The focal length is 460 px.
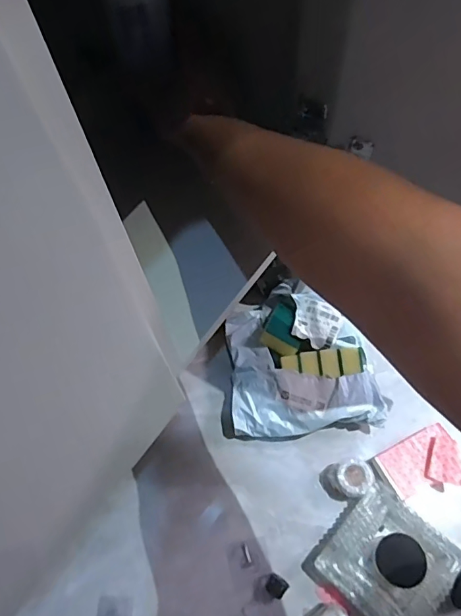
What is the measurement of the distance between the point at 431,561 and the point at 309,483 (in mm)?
186

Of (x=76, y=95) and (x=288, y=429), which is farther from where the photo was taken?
(x=288, y=429)

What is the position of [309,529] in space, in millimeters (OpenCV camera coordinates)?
(115, 323, 667)

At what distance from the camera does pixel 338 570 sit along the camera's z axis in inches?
23.70

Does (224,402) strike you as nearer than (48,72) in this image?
No

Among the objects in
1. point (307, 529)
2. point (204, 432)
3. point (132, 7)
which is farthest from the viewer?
point (204, 432)

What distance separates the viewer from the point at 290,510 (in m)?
0.68

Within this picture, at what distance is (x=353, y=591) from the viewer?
1.943 feet

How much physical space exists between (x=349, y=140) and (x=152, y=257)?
0.23 m

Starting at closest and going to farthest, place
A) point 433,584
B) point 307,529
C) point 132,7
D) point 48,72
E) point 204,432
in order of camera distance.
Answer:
1. point 48,72
2. point 132,7
3. point 433,584
4. point 307,529
5. point 204,432

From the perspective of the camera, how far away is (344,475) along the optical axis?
2.151 feet

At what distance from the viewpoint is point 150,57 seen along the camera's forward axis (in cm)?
47.1

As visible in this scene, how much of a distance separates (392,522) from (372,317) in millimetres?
472

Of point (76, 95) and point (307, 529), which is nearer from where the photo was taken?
point (76, 95)

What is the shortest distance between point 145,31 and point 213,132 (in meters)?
0.15

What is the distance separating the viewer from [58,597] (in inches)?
25.42

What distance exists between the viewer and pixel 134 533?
2.226ft

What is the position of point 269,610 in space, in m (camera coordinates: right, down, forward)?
(0.052, 0.408, 0.616)

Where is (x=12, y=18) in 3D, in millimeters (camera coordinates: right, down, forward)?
(-67, -88, 139)

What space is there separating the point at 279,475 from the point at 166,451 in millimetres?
182

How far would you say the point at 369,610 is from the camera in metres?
0.59

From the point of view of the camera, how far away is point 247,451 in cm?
72.2

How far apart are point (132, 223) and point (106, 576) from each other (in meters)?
0.51
